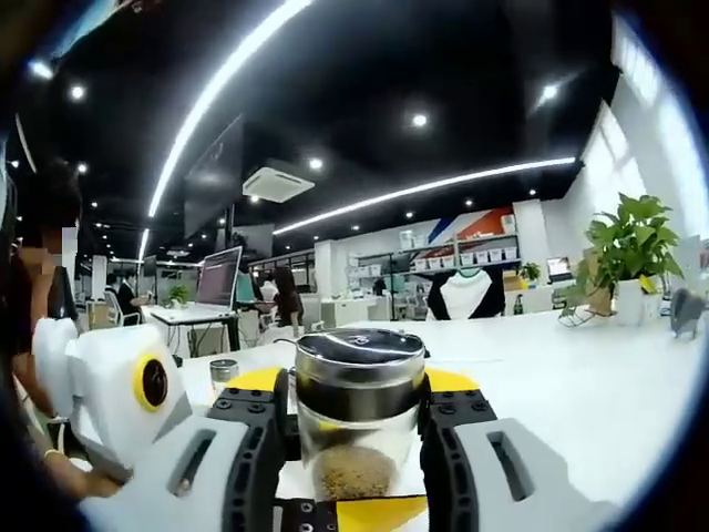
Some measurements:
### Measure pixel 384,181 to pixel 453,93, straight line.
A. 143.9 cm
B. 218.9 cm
B.

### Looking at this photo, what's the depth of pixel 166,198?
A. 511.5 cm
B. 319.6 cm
B.

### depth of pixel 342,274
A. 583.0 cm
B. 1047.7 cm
A.

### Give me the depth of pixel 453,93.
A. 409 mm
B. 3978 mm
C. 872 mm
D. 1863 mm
D.

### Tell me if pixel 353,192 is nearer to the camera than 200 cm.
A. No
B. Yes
A.

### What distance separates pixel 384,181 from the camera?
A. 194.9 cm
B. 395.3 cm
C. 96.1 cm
B.

